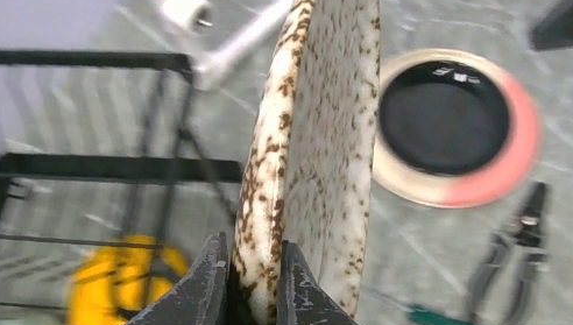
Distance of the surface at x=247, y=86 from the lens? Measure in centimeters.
64.2

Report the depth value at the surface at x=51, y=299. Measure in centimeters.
53.1

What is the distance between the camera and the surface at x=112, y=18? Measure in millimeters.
717

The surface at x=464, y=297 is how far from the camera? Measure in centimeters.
49.8

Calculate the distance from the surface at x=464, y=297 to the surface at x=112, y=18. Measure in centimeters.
58.5

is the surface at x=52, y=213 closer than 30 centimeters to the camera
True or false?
false

